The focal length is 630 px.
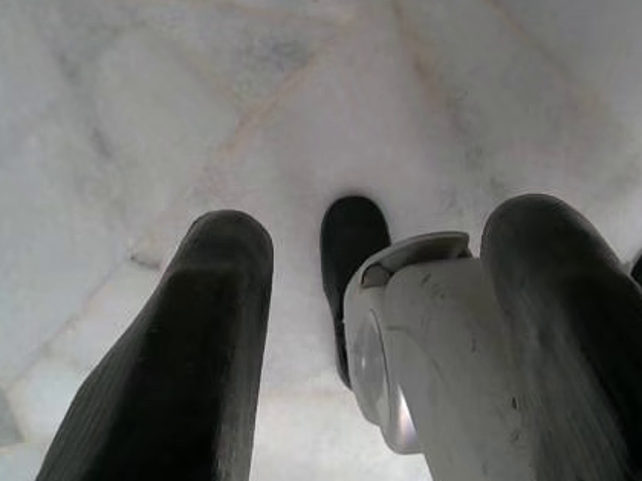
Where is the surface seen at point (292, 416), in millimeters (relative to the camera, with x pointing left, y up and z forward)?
(28, -179, 647)

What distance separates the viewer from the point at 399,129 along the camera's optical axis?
2.002 feet

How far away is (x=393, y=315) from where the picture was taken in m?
0.245

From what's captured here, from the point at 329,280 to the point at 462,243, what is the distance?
0.339 m

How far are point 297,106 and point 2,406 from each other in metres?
0.434

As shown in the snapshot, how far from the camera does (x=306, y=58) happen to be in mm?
623

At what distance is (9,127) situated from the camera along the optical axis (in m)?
0.633

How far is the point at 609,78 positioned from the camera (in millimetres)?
629

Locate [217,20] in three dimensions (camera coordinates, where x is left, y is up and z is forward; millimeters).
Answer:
(104, 222, 619)

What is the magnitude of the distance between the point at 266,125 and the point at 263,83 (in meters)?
0.044

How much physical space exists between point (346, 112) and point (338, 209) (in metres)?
0.098

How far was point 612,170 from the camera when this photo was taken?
0.635m

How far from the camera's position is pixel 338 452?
65.0 centimetres

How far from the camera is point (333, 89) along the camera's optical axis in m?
0.624

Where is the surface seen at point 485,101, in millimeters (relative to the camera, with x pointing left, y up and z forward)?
(-166, 140, 617)

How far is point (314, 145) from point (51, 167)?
26.8 cm

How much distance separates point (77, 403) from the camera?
0.066m

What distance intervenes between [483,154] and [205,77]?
0.288 metres
